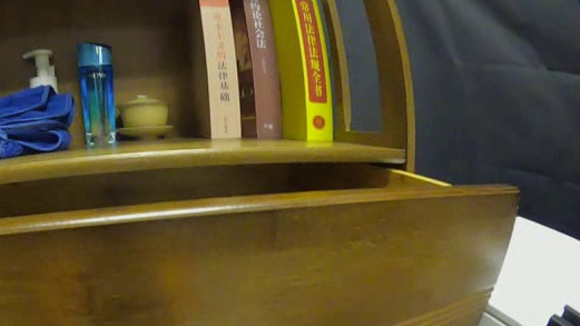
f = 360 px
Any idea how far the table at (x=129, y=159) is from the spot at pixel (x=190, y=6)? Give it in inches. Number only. 15.6
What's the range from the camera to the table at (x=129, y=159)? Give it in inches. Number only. 9.4
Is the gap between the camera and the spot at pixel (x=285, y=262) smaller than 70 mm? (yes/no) No.
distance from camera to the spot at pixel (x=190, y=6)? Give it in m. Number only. 0.515
